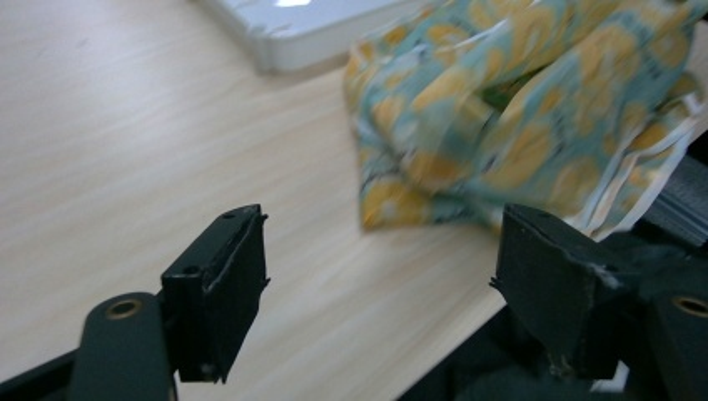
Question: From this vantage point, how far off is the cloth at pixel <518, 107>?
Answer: 20.8 cm

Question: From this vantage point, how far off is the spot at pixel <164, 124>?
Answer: 26.8 cm

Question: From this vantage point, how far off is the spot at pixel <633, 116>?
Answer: 24.0 cm

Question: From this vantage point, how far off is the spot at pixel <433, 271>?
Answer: 21.6 cm

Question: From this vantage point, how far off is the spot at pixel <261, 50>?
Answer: 29.5 cm

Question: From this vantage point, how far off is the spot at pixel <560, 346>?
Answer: 7.4 cm

